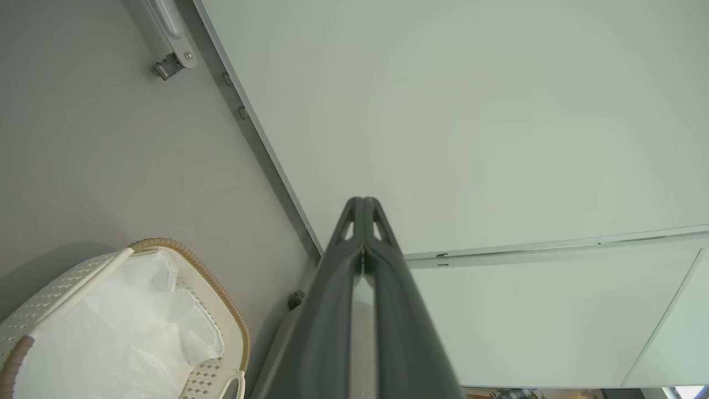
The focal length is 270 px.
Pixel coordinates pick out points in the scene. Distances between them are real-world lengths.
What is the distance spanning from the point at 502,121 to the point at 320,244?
2.173 ft

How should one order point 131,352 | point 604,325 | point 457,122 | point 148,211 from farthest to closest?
point 604,325
point 457,122
point 148,211
point 131,352

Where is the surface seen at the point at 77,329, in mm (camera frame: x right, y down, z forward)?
(-340, 173, 307)

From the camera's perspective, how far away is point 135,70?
492 millimetres

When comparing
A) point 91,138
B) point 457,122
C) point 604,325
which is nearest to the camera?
point 91,138

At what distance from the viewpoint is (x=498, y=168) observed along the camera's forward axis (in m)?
0.67

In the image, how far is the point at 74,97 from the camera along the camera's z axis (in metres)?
0.39

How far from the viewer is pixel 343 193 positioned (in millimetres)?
796

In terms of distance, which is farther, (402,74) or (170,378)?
(402,74)

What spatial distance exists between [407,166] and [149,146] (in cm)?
57.3

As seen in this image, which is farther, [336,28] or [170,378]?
[336,28]

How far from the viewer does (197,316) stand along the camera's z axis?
45.1 cm

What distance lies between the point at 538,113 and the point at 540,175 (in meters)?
0.17

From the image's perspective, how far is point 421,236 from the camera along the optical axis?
853 mm

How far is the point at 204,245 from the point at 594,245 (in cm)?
103.4

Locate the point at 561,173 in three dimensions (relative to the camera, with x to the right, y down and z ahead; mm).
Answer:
(506, -39, 646)

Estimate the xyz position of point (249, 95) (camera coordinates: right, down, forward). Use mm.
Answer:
(-262, -236, 669)

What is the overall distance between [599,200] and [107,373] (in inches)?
40.73

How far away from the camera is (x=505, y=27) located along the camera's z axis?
0.50 metres

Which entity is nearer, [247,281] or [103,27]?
[103,27]

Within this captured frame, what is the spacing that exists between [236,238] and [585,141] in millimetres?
858

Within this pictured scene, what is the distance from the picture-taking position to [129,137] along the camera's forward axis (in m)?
0.47

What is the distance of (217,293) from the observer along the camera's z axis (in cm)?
43.2
